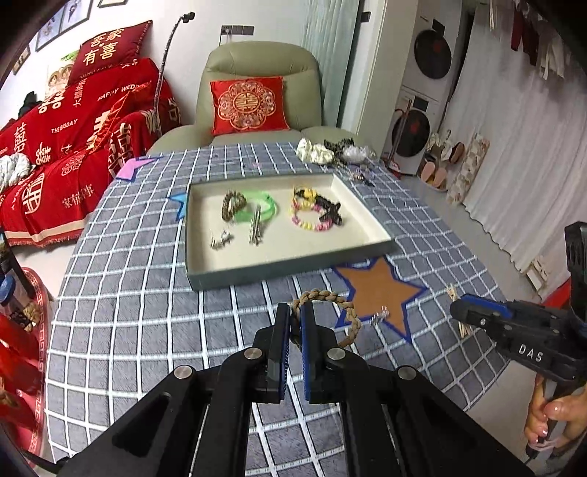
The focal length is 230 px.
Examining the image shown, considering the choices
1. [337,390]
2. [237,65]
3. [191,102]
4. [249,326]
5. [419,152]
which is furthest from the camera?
[419,152]

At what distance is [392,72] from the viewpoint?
97.6cm

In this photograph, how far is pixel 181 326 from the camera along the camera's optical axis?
0.217 meters

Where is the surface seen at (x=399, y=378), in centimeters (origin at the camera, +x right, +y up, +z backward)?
(3.5, -4.4, -6.3)

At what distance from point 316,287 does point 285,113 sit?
1189mm

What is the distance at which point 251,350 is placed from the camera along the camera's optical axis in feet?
0.274

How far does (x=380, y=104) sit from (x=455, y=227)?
1.197 m

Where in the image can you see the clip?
(452,293)

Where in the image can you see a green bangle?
[269,207]

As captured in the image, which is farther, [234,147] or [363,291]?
[234,147]

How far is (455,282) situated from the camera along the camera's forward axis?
0.318 meters

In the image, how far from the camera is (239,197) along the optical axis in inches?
14.16

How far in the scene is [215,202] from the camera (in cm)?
37.8

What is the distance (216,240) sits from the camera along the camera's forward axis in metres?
0.312

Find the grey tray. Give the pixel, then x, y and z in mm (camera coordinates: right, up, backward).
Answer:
[278, 269], at (-21, -22, -271)

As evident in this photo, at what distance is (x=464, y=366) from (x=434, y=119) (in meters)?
2.296

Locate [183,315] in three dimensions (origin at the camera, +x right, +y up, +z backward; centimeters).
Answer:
(-12.7, -7.2, -22.7)

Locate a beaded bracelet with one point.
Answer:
(308, 222)

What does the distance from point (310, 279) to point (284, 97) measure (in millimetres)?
1232

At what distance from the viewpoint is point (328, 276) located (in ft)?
0.973

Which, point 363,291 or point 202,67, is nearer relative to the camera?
point 363,291

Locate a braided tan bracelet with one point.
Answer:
(349, 309)
